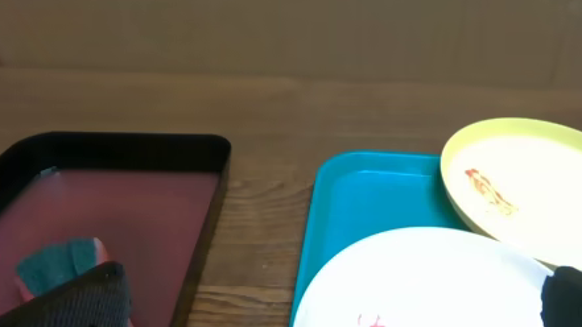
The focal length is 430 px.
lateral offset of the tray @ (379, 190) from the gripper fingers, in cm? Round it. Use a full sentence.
I need to move sideways to line up with the tray @ (379, 190), and the move is 4 centimeters right.
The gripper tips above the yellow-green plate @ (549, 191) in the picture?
No.
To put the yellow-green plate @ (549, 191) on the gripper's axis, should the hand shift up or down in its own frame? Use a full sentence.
In the end effector's frame, pointing straight at the yellow-green plate @ (549, 191) requires the gripper to move down.
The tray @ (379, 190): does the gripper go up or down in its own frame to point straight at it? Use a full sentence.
To aim directly at the tray @ (379, 190), the end effector must shift, in its own frame, down.
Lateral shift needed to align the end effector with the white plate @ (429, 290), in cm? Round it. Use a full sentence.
Compared with the fingertips, the white plate @ (429, 290) sits off to the side by 6 centimeters right.
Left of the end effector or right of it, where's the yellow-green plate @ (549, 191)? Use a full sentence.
Measured against the claw, the yellow-green plate @ (549, 191) lies right.
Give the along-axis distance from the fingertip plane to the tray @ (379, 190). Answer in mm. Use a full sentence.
The approach-axis offset between the TCP and the tray @ (379, 190) is 261 millimeters.
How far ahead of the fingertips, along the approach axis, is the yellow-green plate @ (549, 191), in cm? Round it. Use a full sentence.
Moving straight along its axis, the tool tip reaches the level of the yellow-green plate @ (549, 191) after 25 centimeters.
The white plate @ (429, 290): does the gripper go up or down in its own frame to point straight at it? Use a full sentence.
In the gripper's frame, the vertical direction toward the white plate @ (429, 290) is down.
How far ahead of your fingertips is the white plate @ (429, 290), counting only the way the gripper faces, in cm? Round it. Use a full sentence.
Along the gripper's pointing direction, the white plate @ (429, 290) lies ahead of the fingertips by 14 centimeters.
